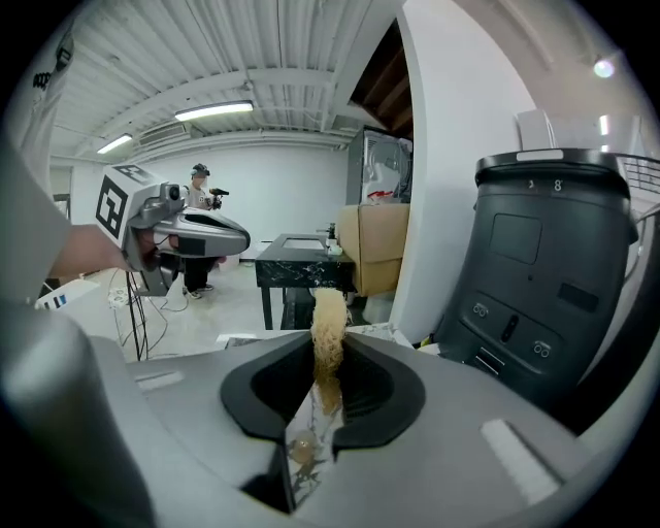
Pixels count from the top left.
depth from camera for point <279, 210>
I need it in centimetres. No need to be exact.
302 cm

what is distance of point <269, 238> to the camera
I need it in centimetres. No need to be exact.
312 cm

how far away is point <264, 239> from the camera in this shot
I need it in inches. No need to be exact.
122 in

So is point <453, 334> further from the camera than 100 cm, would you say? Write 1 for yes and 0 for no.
0

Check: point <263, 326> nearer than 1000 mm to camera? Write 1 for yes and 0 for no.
0

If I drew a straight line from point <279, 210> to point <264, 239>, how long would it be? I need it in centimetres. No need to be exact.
68 cm

